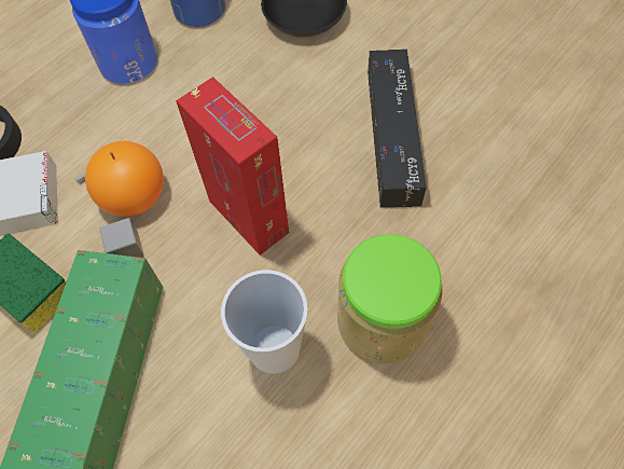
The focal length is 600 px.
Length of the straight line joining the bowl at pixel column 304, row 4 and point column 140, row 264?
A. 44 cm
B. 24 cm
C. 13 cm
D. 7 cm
A
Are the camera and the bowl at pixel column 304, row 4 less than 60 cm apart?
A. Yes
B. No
B
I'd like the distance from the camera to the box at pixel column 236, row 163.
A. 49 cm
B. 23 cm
A
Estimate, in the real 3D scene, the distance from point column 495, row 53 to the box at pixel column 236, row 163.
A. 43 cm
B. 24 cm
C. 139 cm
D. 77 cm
A
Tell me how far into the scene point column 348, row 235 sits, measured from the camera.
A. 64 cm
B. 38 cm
A
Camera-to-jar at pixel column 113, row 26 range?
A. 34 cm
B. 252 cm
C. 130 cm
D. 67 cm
D
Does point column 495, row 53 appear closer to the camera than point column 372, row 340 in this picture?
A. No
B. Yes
A
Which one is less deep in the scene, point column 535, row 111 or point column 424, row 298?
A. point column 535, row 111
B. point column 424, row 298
B
